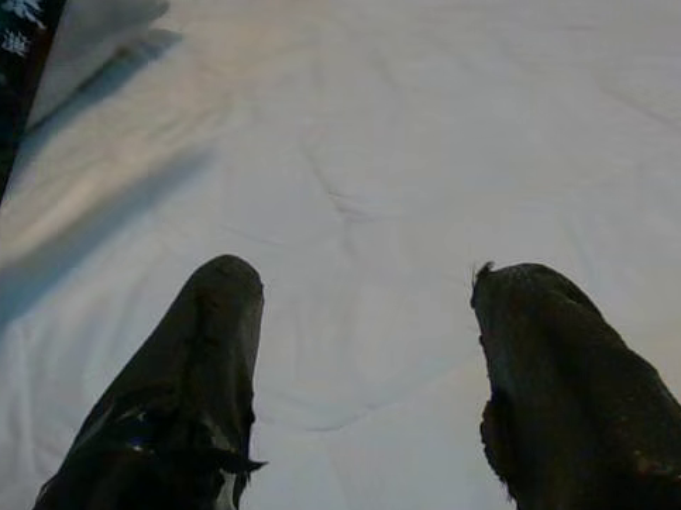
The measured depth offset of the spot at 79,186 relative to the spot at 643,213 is 5.5 cm.
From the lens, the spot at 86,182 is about 37.0 cm away.
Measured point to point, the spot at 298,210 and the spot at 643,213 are 19.5 cm apart.
